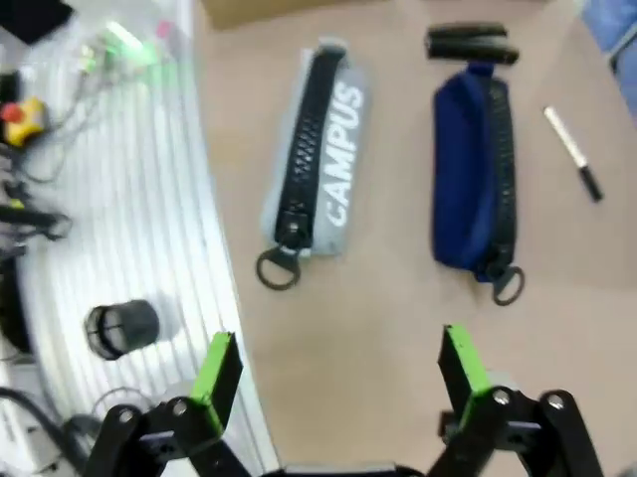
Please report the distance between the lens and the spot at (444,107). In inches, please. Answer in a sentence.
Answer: The depth of the spot at (444,107) is 14.1 inches.
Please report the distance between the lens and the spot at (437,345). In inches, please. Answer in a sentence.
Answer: The depth of the spot at (437,345) is 14.5 inches.
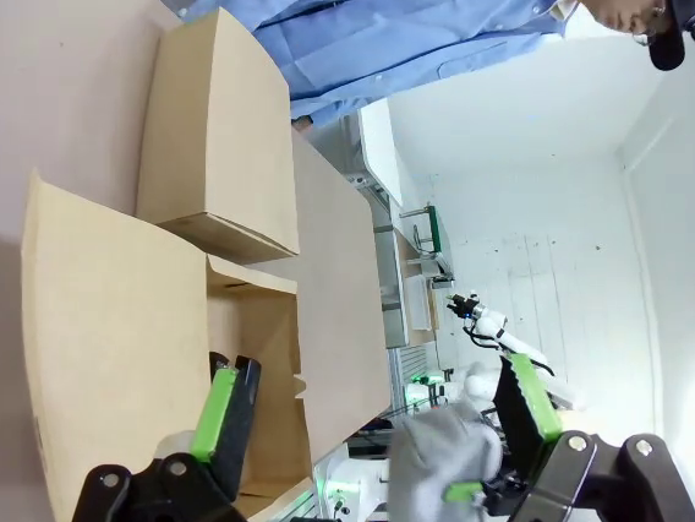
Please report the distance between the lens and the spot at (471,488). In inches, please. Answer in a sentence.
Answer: The depth of the spot at (471,488) is 16.1 inches.
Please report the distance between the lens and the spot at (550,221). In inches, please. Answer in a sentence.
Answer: The depth of the spot at (550,221) is 132.5 inches.
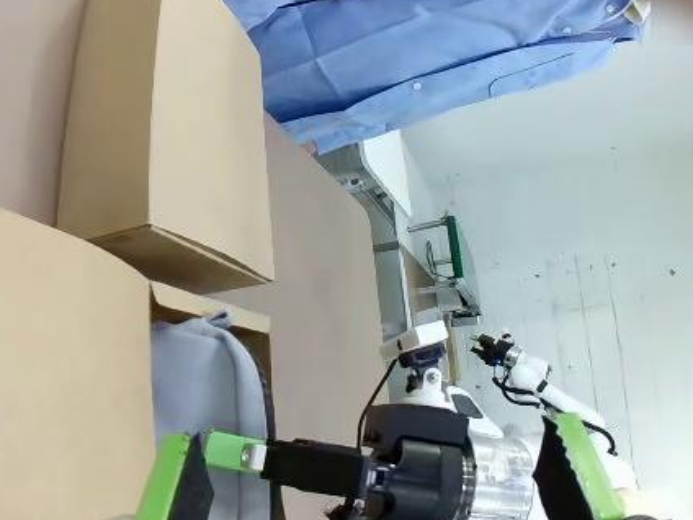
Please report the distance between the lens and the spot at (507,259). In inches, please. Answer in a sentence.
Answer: The depth of the spot at (507,259) is 139.2 inches.
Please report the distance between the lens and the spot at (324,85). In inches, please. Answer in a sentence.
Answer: The depth of the spot at (324,85) is 33.7 inches.
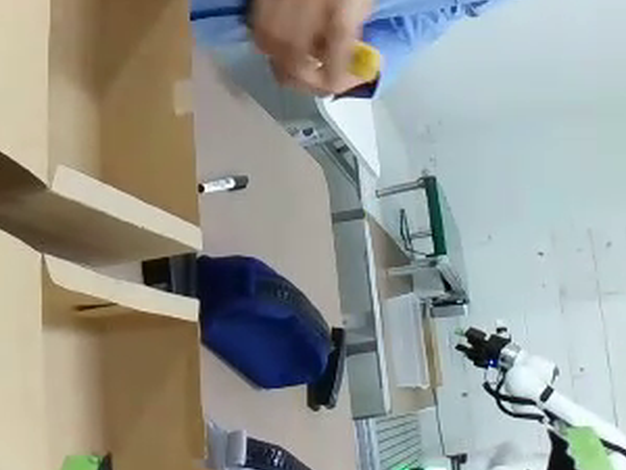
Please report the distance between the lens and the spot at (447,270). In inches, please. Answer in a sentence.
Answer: The depth of the spot at (447,270) is 107.2 inches.
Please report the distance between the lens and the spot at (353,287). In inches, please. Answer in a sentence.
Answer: The depth of the spot at (353,287) is 84.2 inches.
